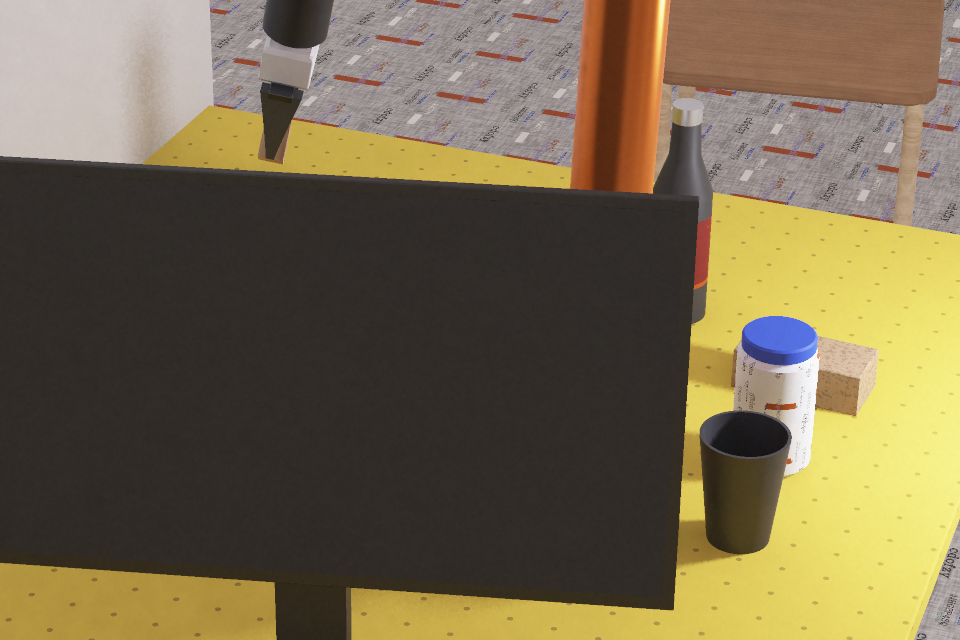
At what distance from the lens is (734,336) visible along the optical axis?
2.538 metres

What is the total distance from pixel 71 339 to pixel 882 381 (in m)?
0.935

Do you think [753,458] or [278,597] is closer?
[278,597]

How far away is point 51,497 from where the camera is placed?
190.2 centimetres

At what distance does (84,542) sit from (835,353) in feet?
2.716

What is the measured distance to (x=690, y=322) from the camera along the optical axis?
5.821 ft

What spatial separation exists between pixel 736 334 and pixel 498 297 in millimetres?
800

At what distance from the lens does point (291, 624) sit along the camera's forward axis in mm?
1949

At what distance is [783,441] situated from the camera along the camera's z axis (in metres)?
2.186

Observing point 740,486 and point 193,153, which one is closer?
point 740,486

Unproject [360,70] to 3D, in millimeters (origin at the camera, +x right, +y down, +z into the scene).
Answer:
(-233, -487, 4942)

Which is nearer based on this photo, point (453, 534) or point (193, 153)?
point (453, 534)

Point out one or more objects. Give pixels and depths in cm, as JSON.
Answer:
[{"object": "cup", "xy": [742, 477], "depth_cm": 215.1}]

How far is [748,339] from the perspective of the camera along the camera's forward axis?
2.259 meters

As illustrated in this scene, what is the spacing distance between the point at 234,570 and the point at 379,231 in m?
0.317

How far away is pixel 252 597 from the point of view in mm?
2135

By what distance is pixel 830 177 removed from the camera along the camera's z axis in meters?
4.551

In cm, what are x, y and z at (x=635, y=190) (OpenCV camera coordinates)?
(12.3, -10.3, 200.9)
